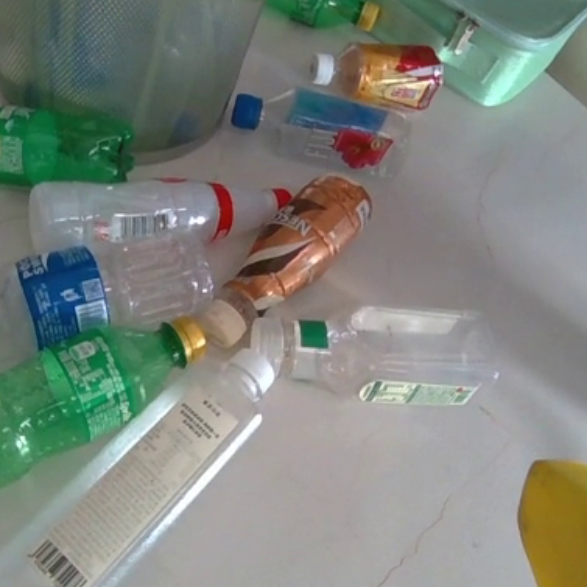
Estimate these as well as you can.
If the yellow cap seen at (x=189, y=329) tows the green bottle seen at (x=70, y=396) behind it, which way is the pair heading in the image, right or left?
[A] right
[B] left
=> [A] right
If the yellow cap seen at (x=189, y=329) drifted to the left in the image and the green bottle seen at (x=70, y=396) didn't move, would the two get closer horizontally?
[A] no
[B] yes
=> [B] yes
